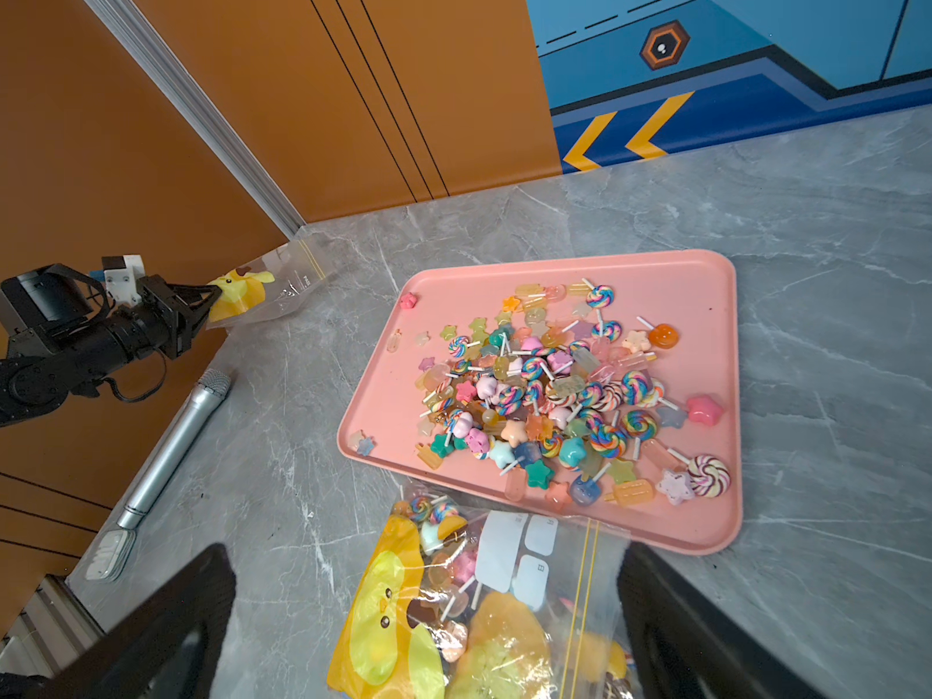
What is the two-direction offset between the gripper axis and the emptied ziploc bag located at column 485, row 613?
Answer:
Right 0.042 m, down 0.196 m
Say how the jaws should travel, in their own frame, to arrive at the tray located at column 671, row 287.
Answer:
Right 0.244 m, down 0.042 m, forward 0.311 m
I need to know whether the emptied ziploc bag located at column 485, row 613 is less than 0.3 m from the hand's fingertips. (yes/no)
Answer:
Yes
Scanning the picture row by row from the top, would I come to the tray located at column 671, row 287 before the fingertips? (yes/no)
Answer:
Yes
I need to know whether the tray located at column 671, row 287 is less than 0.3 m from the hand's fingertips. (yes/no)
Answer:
No
